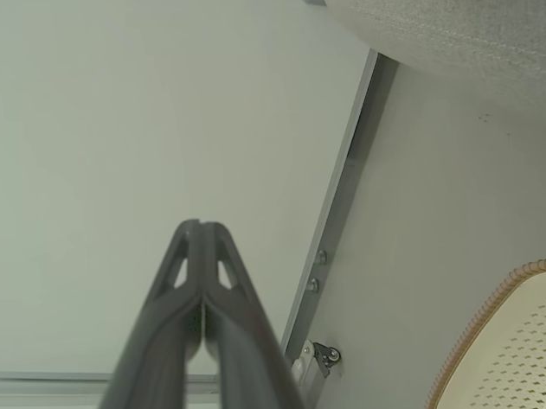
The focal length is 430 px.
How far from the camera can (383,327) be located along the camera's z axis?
0.88 meters

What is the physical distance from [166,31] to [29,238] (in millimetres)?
510

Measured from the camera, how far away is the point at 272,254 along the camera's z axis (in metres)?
1.01

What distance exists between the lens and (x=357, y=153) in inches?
38.97

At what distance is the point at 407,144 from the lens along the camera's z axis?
0.84 m

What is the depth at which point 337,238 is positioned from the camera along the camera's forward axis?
3.470 feet

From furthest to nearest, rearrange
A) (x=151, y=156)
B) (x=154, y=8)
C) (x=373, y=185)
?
(x=373, y=185) > (x=151, y=156) > (x=154, y=8)

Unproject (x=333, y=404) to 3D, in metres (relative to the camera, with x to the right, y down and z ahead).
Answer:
(0.136, 0.465, 1.030)

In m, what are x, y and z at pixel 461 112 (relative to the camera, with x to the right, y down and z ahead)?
(0.288, -0.143, 0.721)

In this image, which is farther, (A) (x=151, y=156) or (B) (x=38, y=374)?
(B) (x=38, y=374)

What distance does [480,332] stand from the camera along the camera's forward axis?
0.47 m

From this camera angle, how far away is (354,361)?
0.96m

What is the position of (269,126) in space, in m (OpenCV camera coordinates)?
(-0.008, -0.154, 0.856)

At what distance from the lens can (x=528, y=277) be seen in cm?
42.6

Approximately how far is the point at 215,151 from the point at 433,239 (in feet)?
1.38

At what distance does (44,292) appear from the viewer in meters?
0.89

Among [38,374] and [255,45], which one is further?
[38,374]

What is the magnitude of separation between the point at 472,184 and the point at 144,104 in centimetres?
55.8

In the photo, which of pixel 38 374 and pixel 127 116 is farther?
pixel 38 374

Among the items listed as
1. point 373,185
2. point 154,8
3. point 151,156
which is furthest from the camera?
point 373,185

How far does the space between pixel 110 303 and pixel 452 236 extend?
71.5cm

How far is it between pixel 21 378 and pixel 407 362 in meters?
0.91

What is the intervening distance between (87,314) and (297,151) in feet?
2.00
